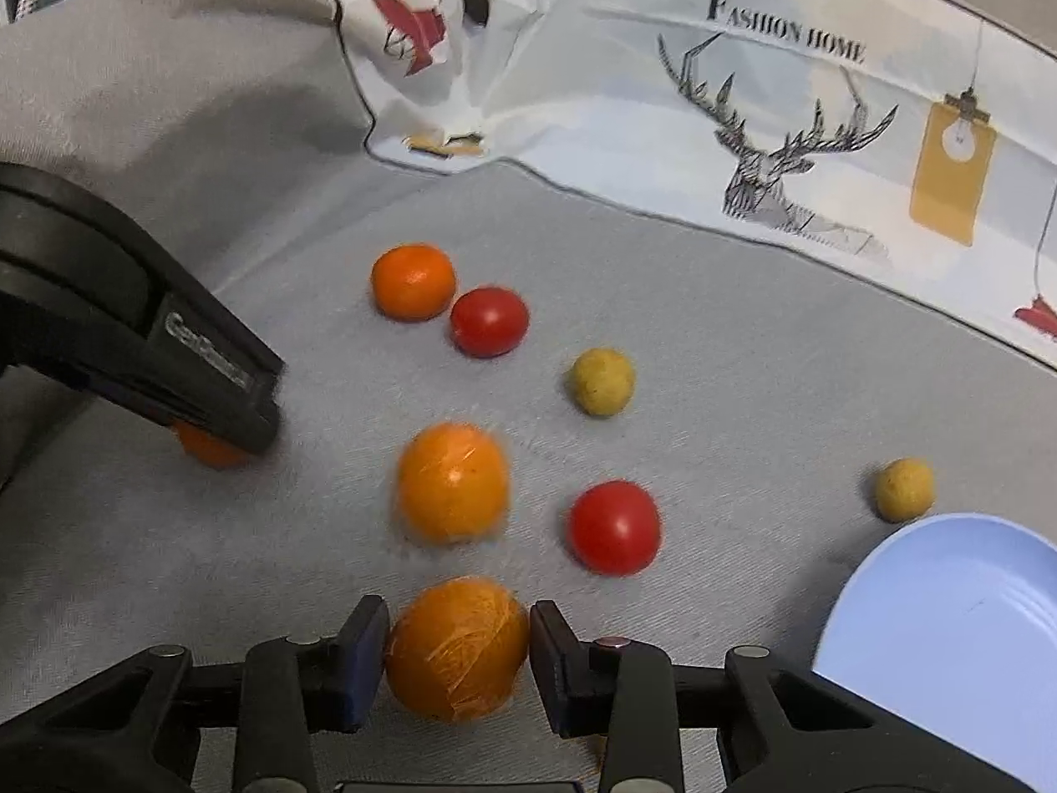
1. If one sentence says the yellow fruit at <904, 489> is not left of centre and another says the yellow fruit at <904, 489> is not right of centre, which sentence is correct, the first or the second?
The first
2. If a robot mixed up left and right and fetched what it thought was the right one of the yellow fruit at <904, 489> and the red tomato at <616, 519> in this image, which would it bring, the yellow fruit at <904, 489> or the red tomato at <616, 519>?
The red tomato
